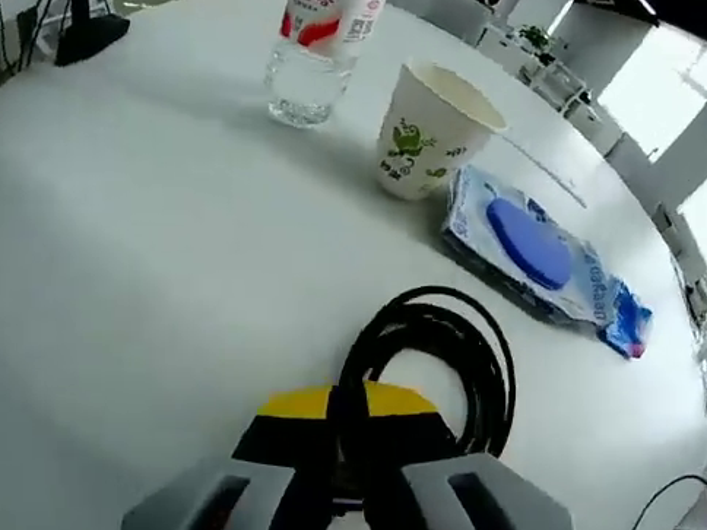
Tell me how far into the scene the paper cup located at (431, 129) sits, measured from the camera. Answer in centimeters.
Its depth is about 15.7 centimeters.
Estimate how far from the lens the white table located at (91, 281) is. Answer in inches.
About 4.2 inches.
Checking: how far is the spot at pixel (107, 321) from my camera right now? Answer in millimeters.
I'd say 104 millimeters.
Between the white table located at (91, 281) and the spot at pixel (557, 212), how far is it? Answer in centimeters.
Around 44.1 centimeters.
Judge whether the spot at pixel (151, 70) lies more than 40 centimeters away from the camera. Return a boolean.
False
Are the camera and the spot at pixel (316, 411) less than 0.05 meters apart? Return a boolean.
False
